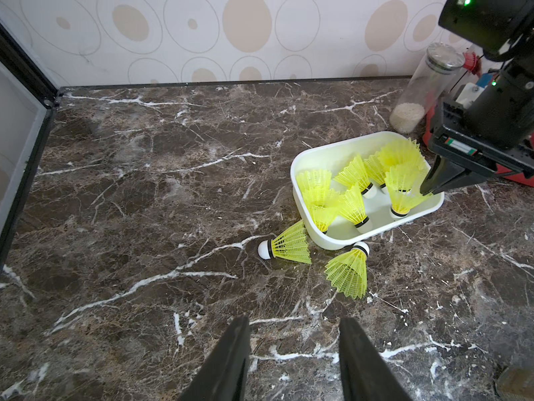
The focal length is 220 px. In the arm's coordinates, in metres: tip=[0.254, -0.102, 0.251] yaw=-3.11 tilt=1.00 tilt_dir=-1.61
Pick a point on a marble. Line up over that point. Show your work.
Marble: at (161, 189)
Spot straight below the gripper: (273, 336)
Gap right in the image ≈ -0.202 m
Gap up in the image ≈ 0.204 m
Image right, in the arm's axes = (cos(yaw), sin(yaw)) = (cos(-3.11), sin(-3.11)) = (-1.000, -0.032)
Image up, in the arm's axes = (-sin(yaw), cos(yaw)) = (0.032, -1.000)
Move = gap right × image right + gap up × image up = -0.202 × (-1.000, -0.032) + 0.204 × (0.032, -1.000) = (0.209, -0.198) m
New position = tip + move = (0.254, -0.102) + (0.209, -0.198) = (0.463, -0.300) m
Length of the move = √(0.209² + (-0.198)²) = 0.288 m
Lined up before the move (within 0.02 m)? 0.288 ≥ 0.02, so no
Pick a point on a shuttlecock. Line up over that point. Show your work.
Shuttlecock: at (288, 247)
Spot straight below the gripper: (273, 336)
Gap right in the image ≈ 0.015 m
Gap up in the image ≈ 0.104 m
Image right, in the arm's axes = (cos(yaw), sin(yaw)) = (cos(-3.11), sin(-3.11)) = (-1.000, -0.032)
Image up, in the arm's axes = (-sin(yaw), cos(yaw)) = (0.032, -1.000)
Move = gap right × image right + gap up × image up = 0.015 × (-1.000, -0.032) + 0.104 × (0.032, -1.000) = (-0.012, -0.104) m
New position = tip + move = (0.254, -0.102) + (-0.012, -0.104) = (0.242, -0.206) m
Length of the move = √((-0.012)² + (-0.104)²) = 0.105 m
Lined up before the move (within 0.02 m)? 0.105 ≥ 0.02, so no
